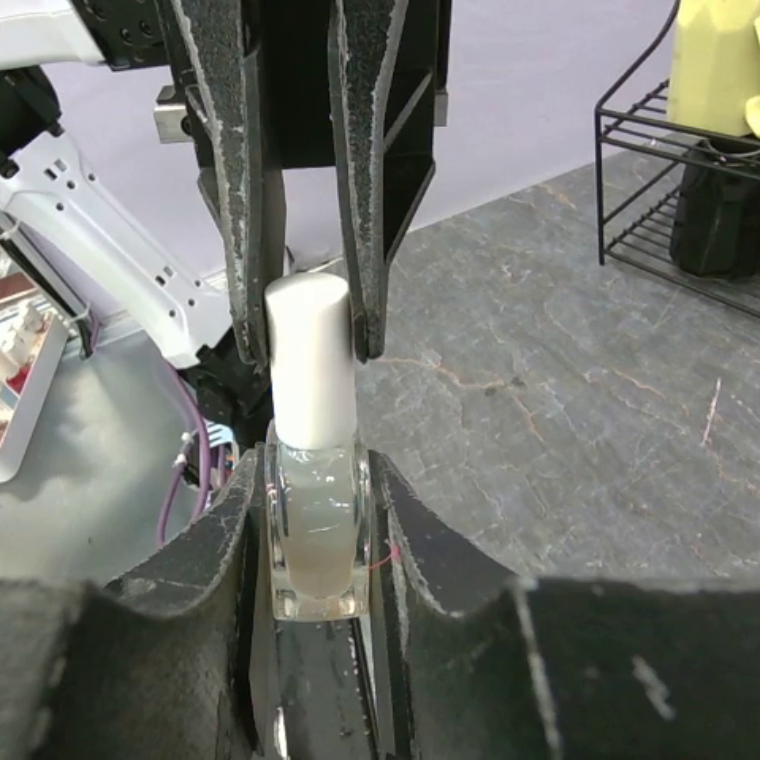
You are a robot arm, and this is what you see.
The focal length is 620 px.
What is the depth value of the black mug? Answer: ~20.2 inches
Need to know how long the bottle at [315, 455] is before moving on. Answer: ~2.8 inches
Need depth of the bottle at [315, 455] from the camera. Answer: ~4.7 inches
